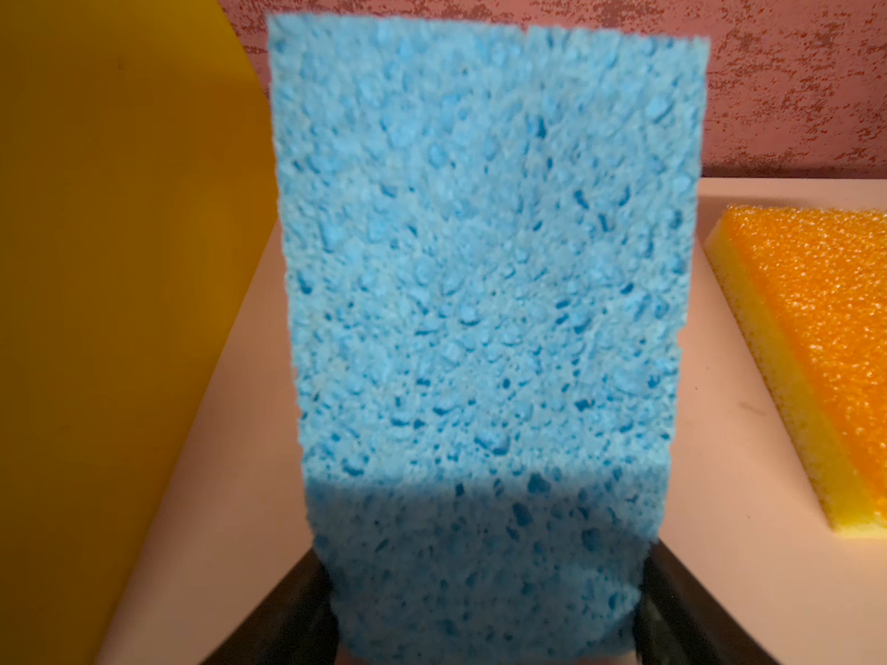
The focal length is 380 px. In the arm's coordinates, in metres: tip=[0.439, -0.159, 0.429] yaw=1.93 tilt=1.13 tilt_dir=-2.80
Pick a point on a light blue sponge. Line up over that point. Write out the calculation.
Light blue sponge: pixel (477, 288)
Going straight down, the gripper lands at: (486, 541)
Gap right in the picture ~ -0.003 m
Gap up in the picture ~ 0.027 m
Picture right, in the arm's axes = (cos(yaw), sin(yaw)) = (cos(1.93), sin(1.93)) = (-0.352, 0.936)
Picture up, in the arm's axes = (-sin(yaw), cos(yaw)) = (-0.936, -0.352)
Move = gap right * picture right + gap up * picture up = -0.003 * (-0.352, 0.936) + 0.027 * (-0.936, -0.352) = (-0.024, -0.012) m
Target = tip + move = (0.439, -0.159) + (-0.024, -0.012) = (0.415, -0.171) m
Distance to move = sqrt((-0.024)**2 + (-0.012)**2) = 0.027 m
Lined up before the move (within 0.02 m)? 0.027 >= 0.02, so no
